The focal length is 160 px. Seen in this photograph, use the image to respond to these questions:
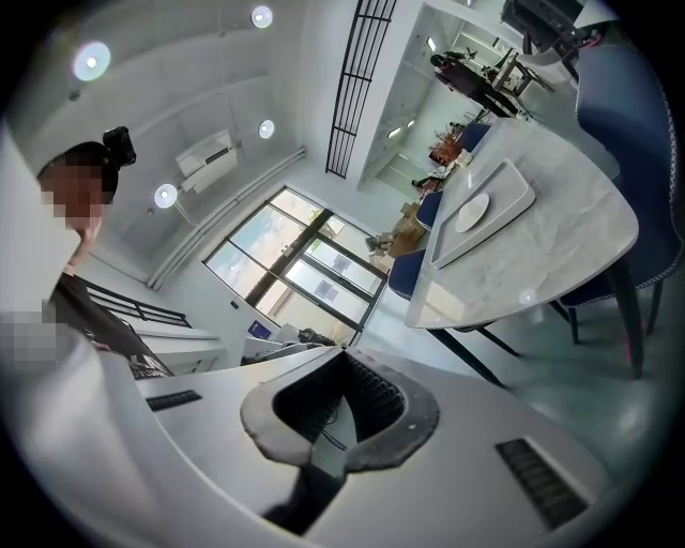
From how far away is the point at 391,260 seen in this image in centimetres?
359.5

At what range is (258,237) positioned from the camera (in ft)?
12.87

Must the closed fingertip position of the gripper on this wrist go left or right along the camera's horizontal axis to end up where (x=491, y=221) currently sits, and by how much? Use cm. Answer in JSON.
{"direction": "right", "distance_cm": 35.0}

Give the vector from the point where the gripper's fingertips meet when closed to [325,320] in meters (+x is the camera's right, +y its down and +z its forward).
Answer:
(-0.383, 1.145, 3.462)

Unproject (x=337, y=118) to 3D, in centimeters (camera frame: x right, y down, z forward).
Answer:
(-13.9, -384.2, 328.8)

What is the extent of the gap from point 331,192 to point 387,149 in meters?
2.57

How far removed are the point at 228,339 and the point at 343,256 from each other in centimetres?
328.6

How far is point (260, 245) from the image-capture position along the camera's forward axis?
3.86 m

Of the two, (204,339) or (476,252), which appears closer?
(476,252)

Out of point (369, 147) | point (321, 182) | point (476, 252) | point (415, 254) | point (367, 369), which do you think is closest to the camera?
point (367, 369)

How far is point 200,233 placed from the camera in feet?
10.07

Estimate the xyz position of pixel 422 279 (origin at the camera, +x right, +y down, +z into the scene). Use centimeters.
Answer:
(30.7, 4.7, 59.3)

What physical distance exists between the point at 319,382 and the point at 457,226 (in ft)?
1.99

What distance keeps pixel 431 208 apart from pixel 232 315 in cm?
388.2

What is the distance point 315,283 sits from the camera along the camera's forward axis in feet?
12.45

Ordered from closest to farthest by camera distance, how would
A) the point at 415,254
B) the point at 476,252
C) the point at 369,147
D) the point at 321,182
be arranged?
1. the point at 476,252
2. the point at 415,254
3. the point at 369,147
4. the point at 321,182

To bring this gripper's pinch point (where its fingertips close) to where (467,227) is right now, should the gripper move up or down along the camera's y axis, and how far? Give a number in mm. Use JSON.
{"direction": "up", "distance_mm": 177}

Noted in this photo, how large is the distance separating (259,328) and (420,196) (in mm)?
6120

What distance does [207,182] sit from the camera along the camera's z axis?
2.96 m

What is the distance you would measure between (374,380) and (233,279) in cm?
425.9

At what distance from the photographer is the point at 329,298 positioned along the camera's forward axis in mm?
3737

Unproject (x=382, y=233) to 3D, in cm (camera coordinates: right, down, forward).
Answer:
(99.3, -85.5, 396.5)

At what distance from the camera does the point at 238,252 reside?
3672mm

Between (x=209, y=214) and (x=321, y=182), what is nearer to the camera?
(x=209, y=214)

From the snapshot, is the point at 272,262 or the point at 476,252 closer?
the point at 476,252

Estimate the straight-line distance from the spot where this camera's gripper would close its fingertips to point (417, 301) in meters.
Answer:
0.50

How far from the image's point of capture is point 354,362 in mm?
91
